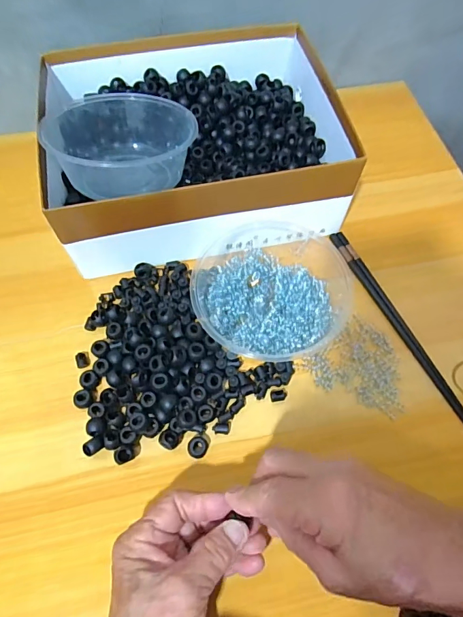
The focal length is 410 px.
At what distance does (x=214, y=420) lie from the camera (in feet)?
1.209

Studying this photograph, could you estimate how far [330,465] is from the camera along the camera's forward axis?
0.805ft

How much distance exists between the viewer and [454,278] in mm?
442

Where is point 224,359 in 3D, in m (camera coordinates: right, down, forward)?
(-0.007, 0.049, 0.389)

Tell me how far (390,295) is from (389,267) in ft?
0.121

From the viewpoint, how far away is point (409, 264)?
0.449 m

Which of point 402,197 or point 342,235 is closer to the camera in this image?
point 342,235

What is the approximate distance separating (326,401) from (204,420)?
0.373 ft

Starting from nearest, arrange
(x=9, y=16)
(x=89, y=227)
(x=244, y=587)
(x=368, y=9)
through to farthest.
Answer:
(x=244, y=587), (x=89, y=227), (x=9, y=16), (x=368, y=9)

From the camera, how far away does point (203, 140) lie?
0.477m

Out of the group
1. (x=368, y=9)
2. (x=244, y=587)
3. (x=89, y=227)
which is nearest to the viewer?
(x=244, y=587)

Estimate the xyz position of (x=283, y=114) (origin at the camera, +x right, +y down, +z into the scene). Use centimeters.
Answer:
(6.2, -23.0, 48.7)

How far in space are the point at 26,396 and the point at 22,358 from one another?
0.128 feet

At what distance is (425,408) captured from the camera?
14.95 inches

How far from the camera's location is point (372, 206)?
493 millimetres

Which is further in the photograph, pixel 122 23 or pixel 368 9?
pixel 368 9

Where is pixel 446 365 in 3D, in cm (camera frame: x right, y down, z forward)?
(20.8, 5.5, 39.7)

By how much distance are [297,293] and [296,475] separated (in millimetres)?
189

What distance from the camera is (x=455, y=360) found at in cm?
39.8

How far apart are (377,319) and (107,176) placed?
12.27 inches

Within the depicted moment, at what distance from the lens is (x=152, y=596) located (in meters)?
0.242

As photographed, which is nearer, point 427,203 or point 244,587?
point 244,587

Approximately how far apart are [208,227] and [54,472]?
0.275 meters
